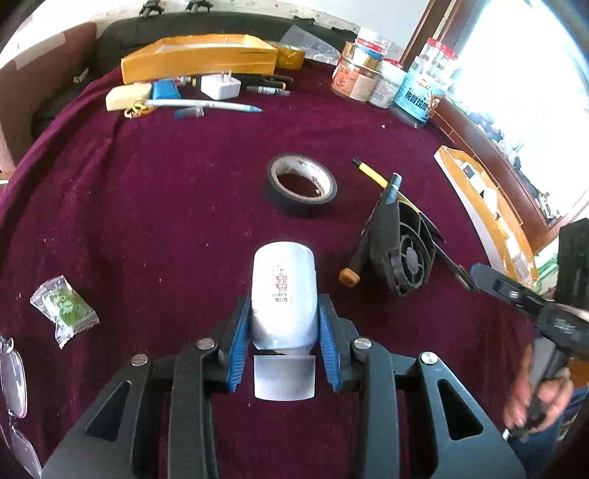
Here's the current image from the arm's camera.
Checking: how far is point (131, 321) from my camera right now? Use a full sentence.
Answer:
From where the picture was taken, point (131, 321) is about 10.1 cm away.
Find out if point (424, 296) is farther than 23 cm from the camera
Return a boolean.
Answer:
False
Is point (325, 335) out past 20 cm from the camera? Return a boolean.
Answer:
False
